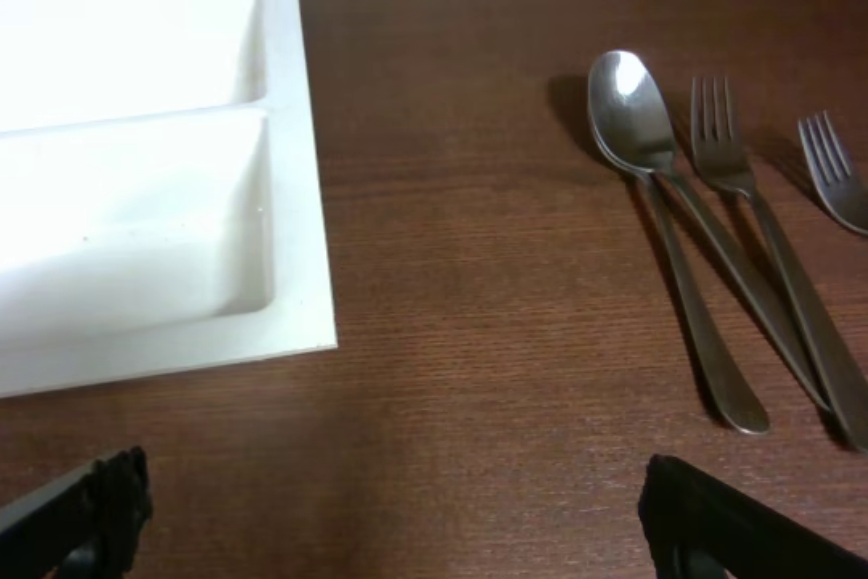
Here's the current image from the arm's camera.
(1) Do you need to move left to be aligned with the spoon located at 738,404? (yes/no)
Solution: no
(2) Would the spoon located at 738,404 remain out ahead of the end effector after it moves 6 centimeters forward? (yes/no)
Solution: yes
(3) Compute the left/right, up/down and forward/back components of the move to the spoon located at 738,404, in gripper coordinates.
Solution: right 13.1 centimeters, down 4.9 centimeters, forward 8.7 centimeters
